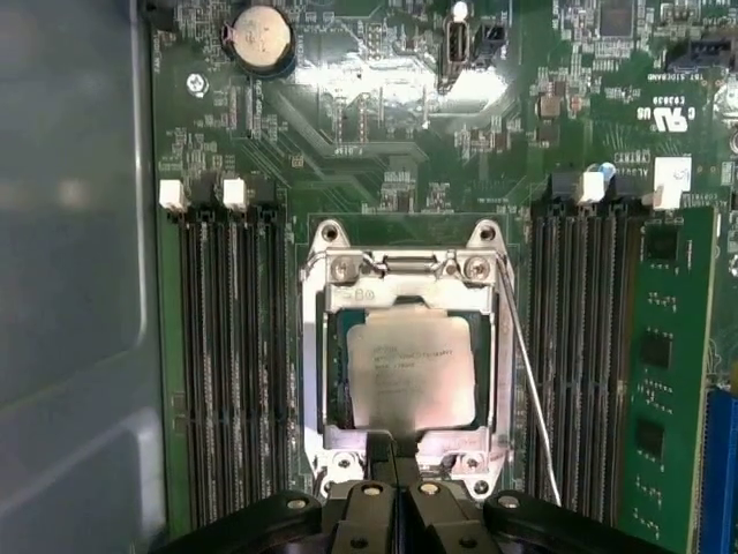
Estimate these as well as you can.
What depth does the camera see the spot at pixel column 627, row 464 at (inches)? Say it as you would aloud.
Six inches
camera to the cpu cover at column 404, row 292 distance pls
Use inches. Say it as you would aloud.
Six inches
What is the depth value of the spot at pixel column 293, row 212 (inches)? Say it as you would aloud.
Six inches
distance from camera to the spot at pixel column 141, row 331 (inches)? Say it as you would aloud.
Six inches
